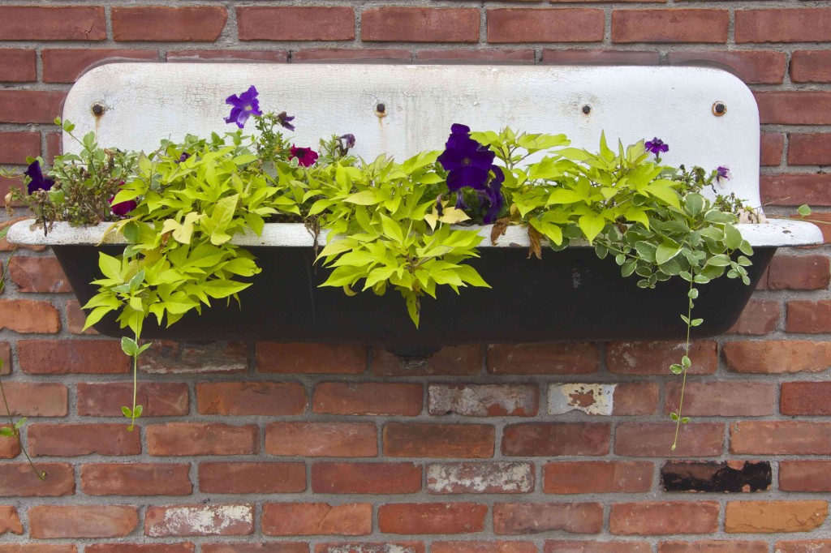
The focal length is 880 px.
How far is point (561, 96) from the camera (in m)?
1.47
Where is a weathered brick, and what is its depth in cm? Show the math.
Position in the image: (545, 24)
Endpoints: (477, 24), (603, 24)
Size in pixels = 603 - 477 = 126 px
True size ≈ 21.6 cm
Depth = focal length · true size / size in pixels = 880 · 21.6 / 126 = 150.9 cm
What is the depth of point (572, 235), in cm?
119.6
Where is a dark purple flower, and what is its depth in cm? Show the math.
Position in the image: (465, 160)
Endpoints: (455, 123), (473, 187)
Size in pixels = √((473 - 455)² + (187 - 123)²) = 66 px
True size ≈ 9.0 cm
Depth = focal length · true size / size in pixels = 880 · 9.0 / 66 = 120.0 cm
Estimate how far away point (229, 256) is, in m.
1.21
